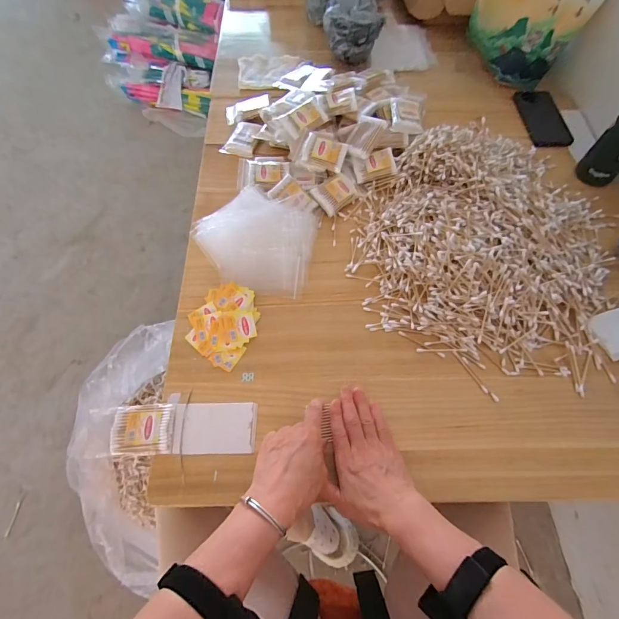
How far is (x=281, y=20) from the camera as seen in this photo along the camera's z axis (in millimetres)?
1064

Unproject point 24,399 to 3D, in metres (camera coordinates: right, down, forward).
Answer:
(-0.842, 0.265, 1.061)

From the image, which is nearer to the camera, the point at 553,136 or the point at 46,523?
the point at 553,136

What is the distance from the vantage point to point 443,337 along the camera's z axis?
1.664 feet

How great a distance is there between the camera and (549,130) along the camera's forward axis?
70.3 centimetres

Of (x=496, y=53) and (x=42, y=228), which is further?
(x=42, y=228)

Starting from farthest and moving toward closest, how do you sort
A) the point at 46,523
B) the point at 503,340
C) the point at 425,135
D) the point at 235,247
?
the point at 46,523, the point at 425,135, the point at 235,247, the point at 503,340

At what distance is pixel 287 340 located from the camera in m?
0.513

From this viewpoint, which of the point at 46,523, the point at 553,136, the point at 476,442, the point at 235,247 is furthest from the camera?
the point at 46,523

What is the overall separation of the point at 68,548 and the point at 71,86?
197.2cm

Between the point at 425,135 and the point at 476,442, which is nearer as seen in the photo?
the point at 476,442

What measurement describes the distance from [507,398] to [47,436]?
1.167 m

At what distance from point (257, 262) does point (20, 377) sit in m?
1.016

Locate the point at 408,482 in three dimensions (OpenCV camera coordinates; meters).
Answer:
(0.108, 0.190, 0.394)

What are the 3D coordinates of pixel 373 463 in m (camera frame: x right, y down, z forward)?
(0.074, 0.178, 0.416)

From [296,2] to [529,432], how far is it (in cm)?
122.8

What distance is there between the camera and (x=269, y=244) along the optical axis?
0.550 m

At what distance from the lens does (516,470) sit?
1.431ft

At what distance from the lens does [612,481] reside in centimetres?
42.8

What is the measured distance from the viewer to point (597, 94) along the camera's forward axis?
66.3cm

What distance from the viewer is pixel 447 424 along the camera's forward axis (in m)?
0.464

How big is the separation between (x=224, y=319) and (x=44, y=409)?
0.882m

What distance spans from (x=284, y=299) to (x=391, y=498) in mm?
297
